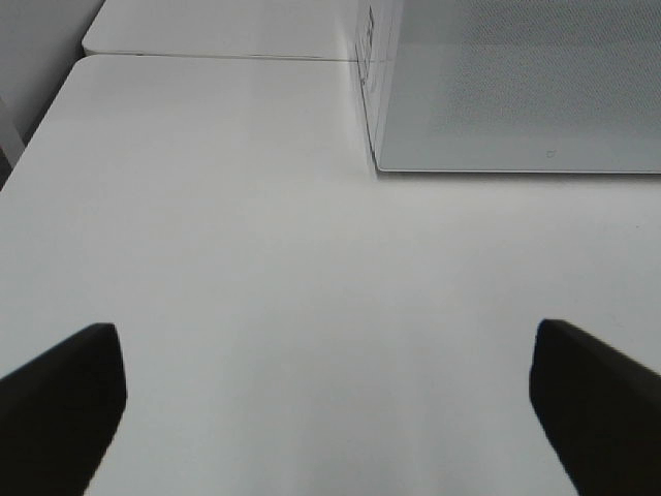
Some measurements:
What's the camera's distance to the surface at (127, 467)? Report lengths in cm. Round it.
33

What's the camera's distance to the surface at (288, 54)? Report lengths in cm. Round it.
68

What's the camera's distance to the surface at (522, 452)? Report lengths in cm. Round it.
34

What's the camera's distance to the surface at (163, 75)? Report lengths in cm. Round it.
64

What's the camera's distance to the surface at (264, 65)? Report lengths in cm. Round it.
66

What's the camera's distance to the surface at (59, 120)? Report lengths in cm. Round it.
58

